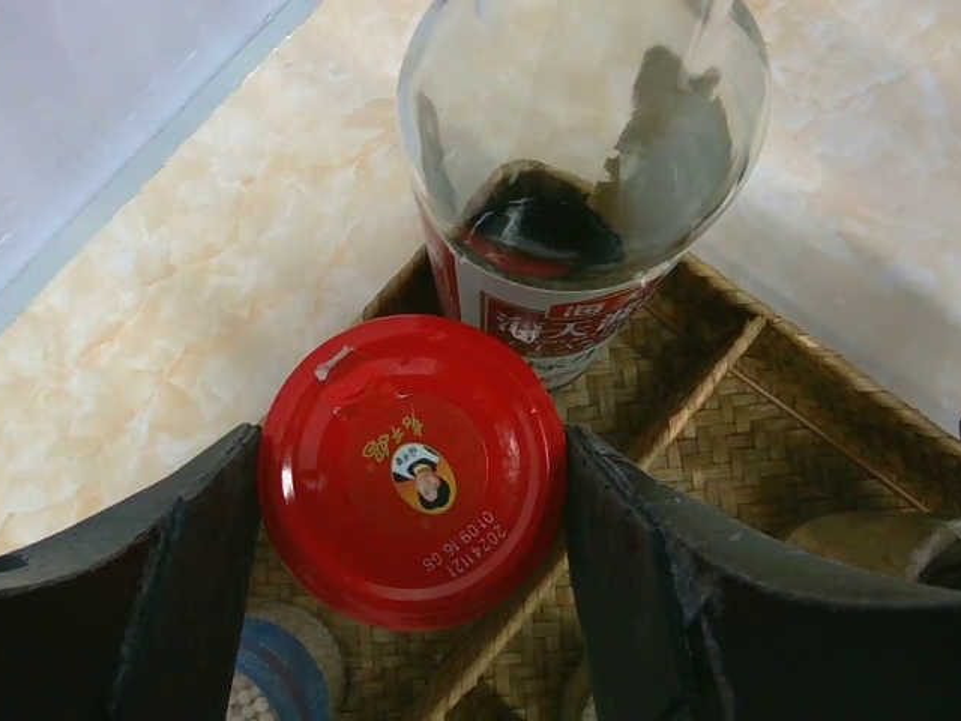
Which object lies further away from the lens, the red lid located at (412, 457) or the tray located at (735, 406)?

The tray

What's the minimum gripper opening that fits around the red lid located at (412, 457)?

~6.0 cm

